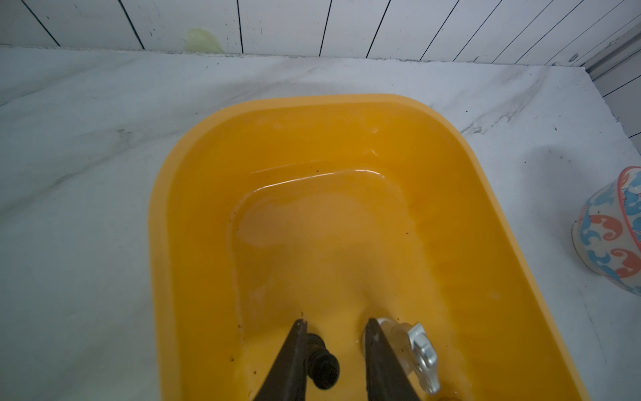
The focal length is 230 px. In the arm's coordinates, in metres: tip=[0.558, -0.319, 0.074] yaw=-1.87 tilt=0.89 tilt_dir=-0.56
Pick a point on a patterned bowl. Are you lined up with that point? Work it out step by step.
Patterned bowl: at (593, 237)
Spot straight below the gripper: (308, 319)
Error right in the picture: about 0.257 m
Error up in the picture: about 0.058 m
Picture right, in the arm's axes = (cos(yaw), sin(yaw)) = (cos(-1.87), sin(-1.87)) = (-0.295, -0.956)
Picture up, in the arm's axes = (-sin(yaw), cos(yaw)) = (0.956, -0.295)
Move = error right * picture right + error up * picture up = 0.257 * (-0.295, -0.956) + 0.058 * (0.956, -0.295) = (-0.020, -0.263) m
Target = tip + move = (0.558, -0.319) + (-0.020, -0.263) = (0.538, -0.582) m
Distance to move = sqrt((-0.020)^2 + (-0.263)^2) = 0.264 m
Lined up (within 0.02 m)? 0.264 >= 0.02, so no
